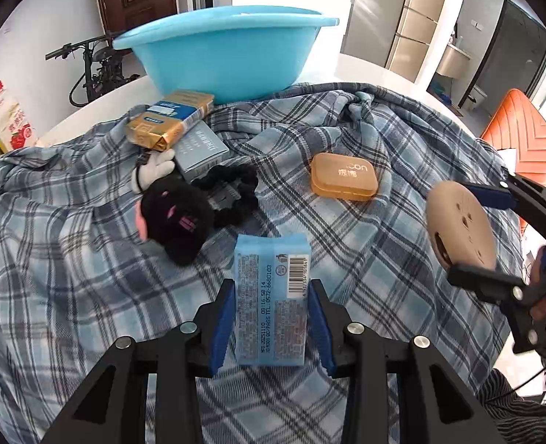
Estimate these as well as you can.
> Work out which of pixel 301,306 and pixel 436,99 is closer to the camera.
pixel 301,306
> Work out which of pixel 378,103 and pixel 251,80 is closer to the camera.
pixel 251,80
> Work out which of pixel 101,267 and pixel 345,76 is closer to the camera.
pixel 101,267
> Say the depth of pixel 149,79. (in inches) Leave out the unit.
12.7
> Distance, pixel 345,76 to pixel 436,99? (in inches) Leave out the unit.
9.8
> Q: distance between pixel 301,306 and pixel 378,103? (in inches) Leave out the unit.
11.2
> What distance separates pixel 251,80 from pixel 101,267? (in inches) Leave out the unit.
9.2
